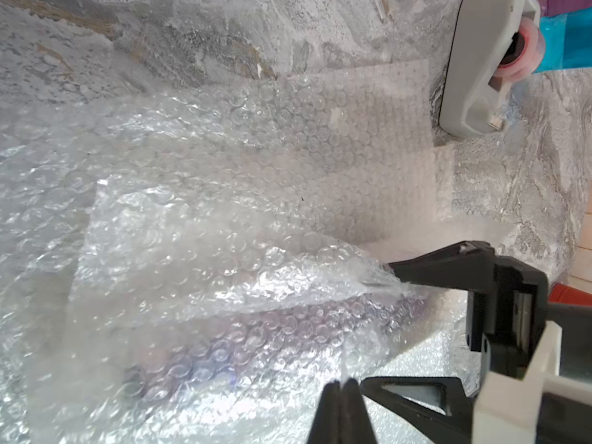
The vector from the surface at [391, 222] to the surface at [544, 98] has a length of 301 mm.
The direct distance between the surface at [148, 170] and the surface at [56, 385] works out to 108 mm.
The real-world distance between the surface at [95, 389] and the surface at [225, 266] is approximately 85 mm.
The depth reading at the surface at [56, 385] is 183 mm.
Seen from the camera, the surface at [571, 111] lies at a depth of 430 mm.
